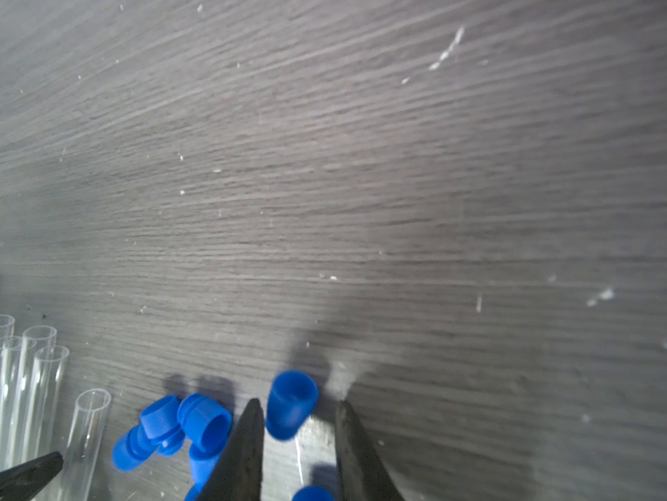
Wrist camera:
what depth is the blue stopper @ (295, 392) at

About 9.1 centimetres.

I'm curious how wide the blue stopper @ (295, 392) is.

About 1.4 centimetres.

